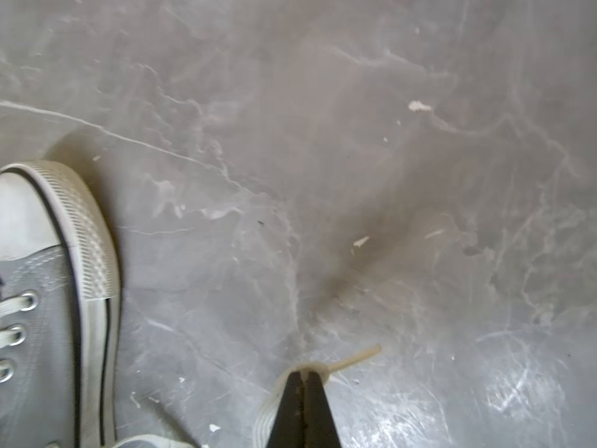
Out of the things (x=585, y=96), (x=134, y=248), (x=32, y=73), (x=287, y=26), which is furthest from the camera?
(x=32, y=73)

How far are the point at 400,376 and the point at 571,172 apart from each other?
114 mm

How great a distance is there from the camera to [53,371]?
0.543ft

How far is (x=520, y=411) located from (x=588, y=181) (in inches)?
3.80

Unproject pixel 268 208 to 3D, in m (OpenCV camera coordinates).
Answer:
(-0.017, -0.008, 0.172)

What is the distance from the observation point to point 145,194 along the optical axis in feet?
0.652

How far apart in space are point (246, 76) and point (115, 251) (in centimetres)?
13.8

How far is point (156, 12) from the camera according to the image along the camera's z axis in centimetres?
20.0

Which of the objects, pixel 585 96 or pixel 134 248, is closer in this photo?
pixel 585 96

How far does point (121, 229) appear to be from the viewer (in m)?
0.204

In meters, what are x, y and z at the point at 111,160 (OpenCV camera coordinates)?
(-0.129, -0.041, 0.208)

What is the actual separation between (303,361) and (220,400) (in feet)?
0.186

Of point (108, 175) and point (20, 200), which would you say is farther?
point (108, 175)

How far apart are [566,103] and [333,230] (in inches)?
4.53

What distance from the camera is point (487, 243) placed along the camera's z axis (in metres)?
0.140

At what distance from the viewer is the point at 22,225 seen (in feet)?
0.570

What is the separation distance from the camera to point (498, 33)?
0.139 m

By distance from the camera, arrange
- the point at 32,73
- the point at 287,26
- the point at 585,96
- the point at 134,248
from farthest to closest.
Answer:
1. the point at 32,73
2. the point at 134,248
3. the point at 287,26
4. the point at 585,96

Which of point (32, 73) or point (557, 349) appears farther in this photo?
point (32, 73)

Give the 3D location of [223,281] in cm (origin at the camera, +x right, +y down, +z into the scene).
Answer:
(-4.4, 3.1, 18.0)

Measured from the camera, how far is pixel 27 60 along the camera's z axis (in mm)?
237

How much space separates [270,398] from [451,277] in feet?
0.366

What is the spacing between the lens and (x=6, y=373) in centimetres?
15.9
